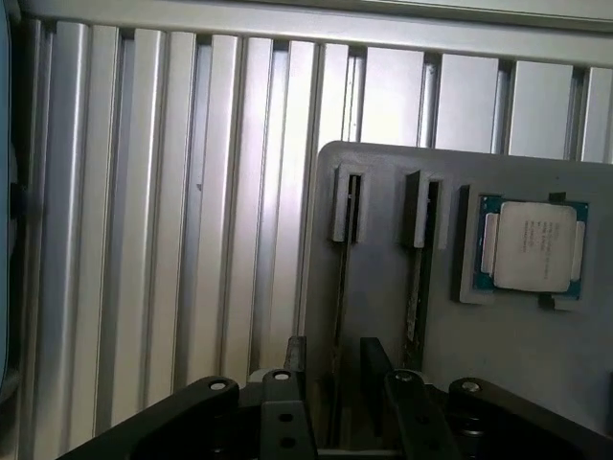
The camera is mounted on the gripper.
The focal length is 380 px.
Input: I'd like the distance from the camera to the surface at column 481, row 36. Round it. Write numbers in words.
Output: Twenty centimetres
Input: Could you estimate how far the surface at column 189, row 150 is from the camera? Round it. Write numbers in words.
Output: Twenty centimetres
Input: Looking at this photo, what's the depth of the surface at column 201, row 355? Round it. Write numbers in words.
Output: Twenty centimetres
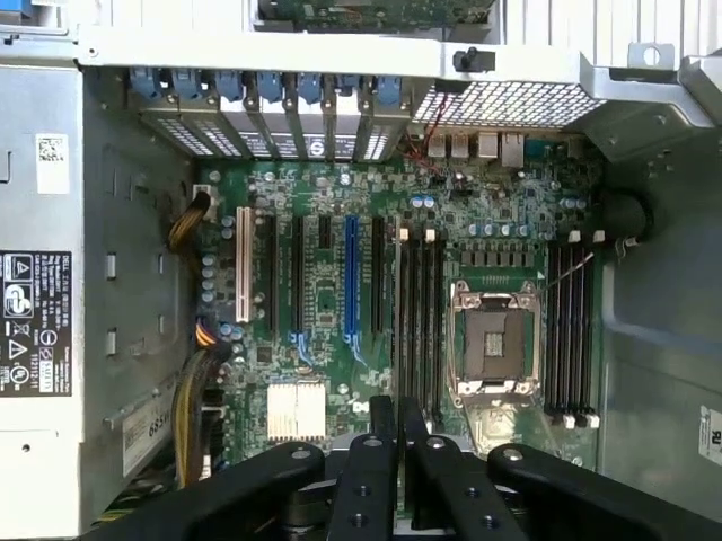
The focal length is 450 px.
Input: I'd like the distance from the camera to the surface at column 279, row 154. Round it. Write numbers in words.
Output: Thirty-three centimetres
Input: Could you estimate how far the surface at column 357, row 171 is from the camera? Round it. Write numbers in words.
Output: Thirty-five centimetres
Input: Looking at this photo, what's the depth of the surface at column 689, row 472? Round it. Write numbers in words.
Output: Twenty-seven centimetres
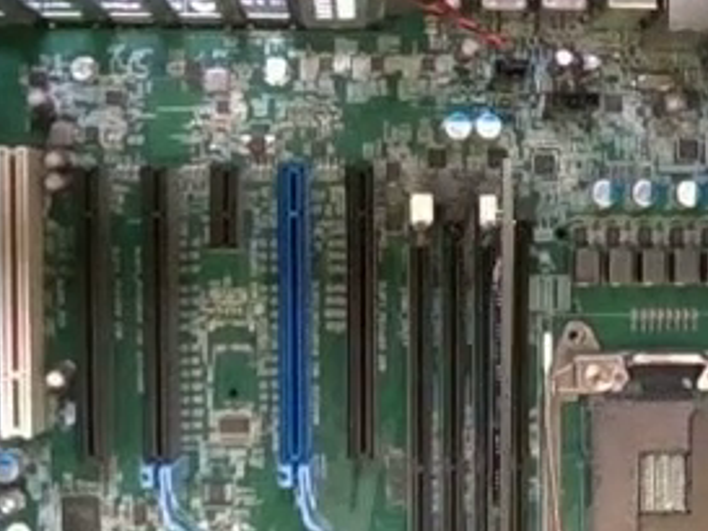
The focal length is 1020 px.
Input: I'd like the distance from the camera to the surface at column 512, row 16. Round it. Write numbers in words.
Output: Thirty-one centimetres
Input: Could you estimate how far the surface at column 470, row 309 is from the camera? Round it. Write numbers in words.
Output: Thirty-two centimetres
Input: Looking at this photo, what's the depth of the surface at column 442, row 208? Round it. Write numbers in words.
Output: Thirty-one centimetres
